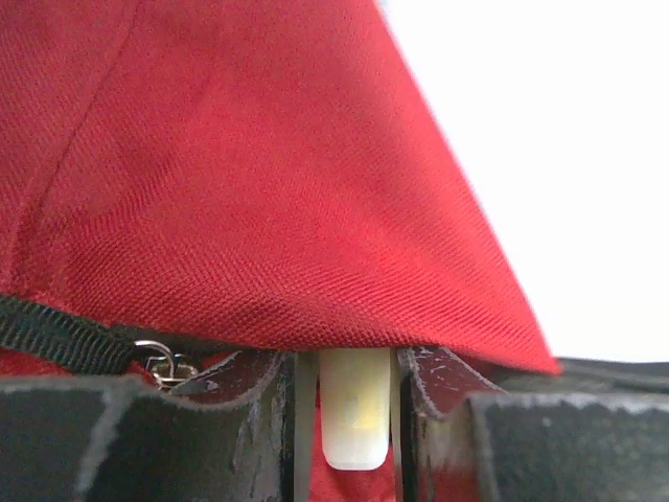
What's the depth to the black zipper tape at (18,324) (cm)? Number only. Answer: 13.5
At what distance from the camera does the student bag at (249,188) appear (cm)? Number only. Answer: 14.9
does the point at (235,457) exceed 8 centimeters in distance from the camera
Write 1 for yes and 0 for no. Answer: 0
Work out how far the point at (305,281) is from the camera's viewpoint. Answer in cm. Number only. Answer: 12.2
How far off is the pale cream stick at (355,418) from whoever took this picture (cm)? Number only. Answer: 12.5
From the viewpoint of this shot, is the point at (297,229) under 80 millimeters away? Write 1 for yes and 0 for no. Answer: 0
